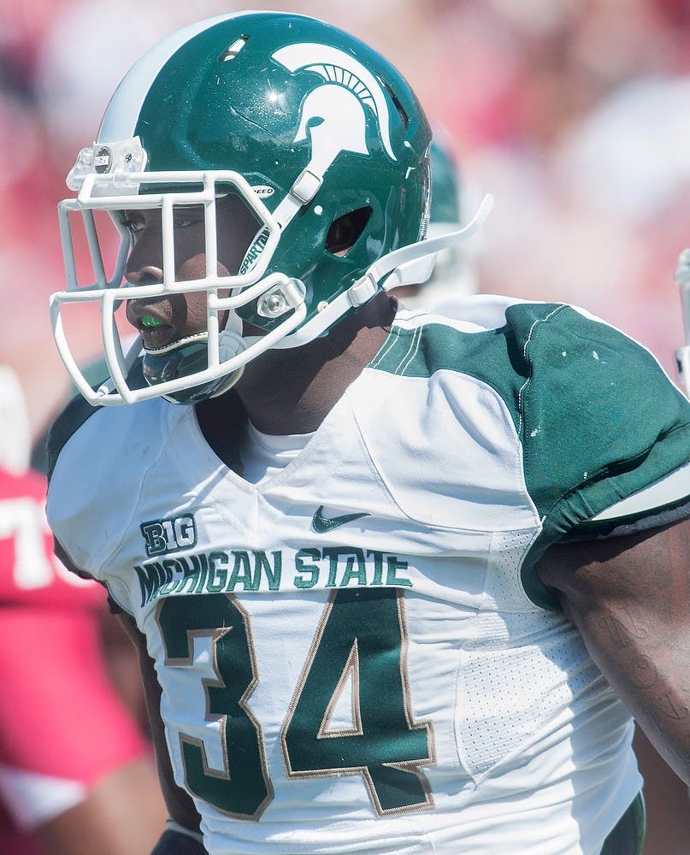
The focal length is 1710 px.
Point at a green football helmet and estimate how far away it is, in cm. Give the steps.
Pixel: (284, 179)
Edge pixels: (79, 388), (376, 53)
Span in pixels = sqrt((376 - 79)**2 + (388 - 53)**2) = 448 px
Real span ~ 37.0 cm
Distance = focal length * real span / span in pixels = 1710 * 37.0 / 448 = 141.2 cm
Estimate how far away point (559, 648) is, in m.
1.394
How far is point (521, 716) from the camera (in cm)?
137.9
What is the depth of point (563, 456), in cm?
130.8
